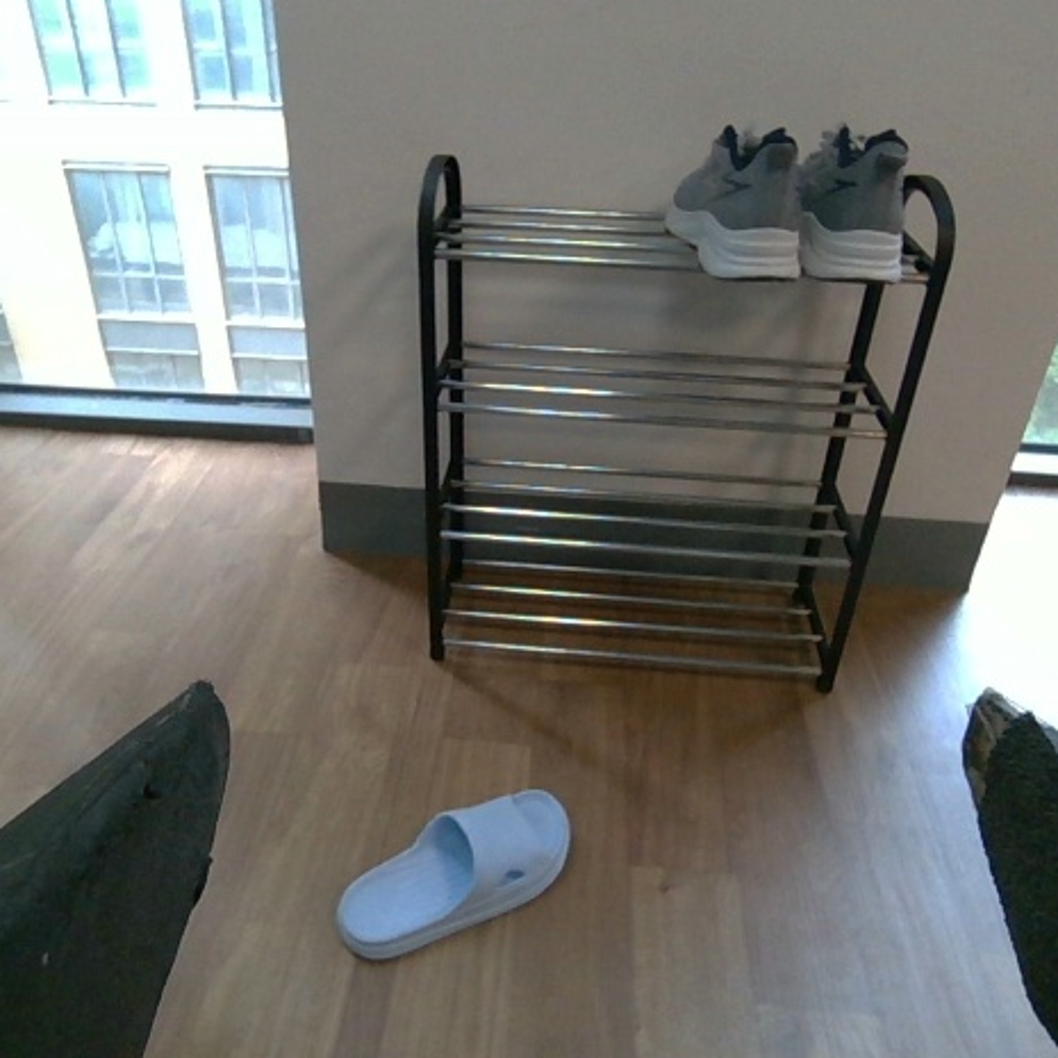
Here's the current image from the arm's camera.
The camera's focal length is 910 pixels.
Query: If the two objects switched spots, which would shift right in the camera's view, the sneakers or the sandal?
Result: the sandal
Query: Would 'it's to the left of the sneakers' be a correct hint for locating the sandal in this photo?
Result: yes
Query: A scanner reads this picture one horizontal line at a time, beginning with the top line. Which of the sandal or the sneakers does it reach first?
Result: the sneakers
